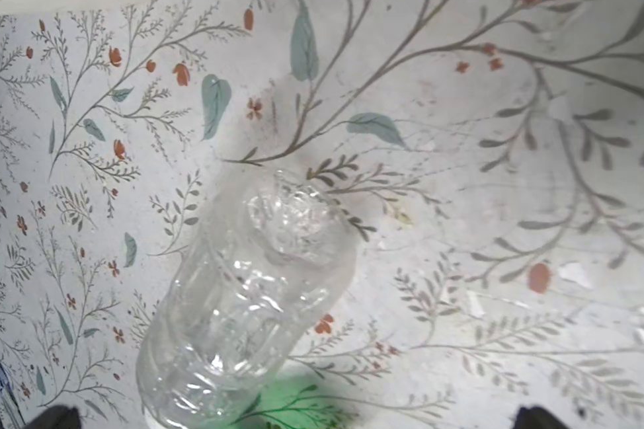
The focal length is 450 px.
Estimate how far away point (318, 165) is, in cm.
19.8
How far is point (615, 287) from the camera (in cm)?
14.4
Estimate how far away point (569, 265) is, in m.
0.151
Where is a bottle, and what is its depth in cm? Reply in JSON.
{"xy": [264, 273], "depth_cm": 17.1}
